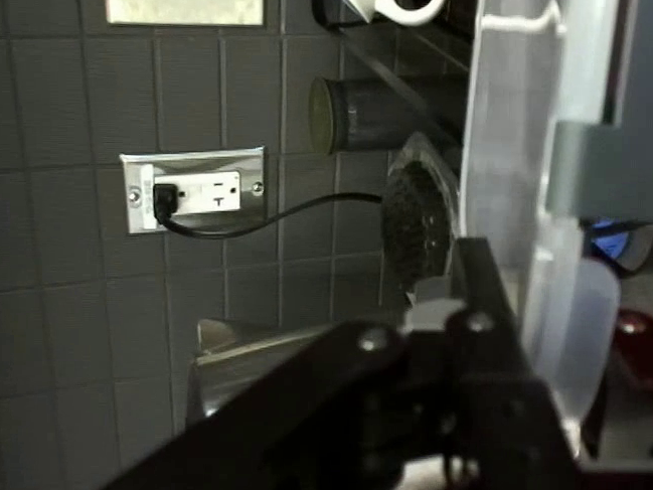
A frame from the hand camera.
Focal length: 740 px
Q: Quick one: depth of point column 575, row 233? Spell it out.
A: Fourteen centimetres.
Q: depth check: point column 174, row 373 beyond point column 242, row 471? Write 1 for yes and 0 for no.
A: 1
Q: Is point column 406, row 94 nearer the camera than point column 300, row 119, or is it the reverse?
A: Point column 406, row 94.
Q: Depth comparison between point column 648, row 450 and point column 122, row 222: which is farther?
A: Point column 122, row 222.
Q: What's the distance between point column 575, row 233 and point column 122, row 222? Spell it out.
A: Fifty-two centimetres.
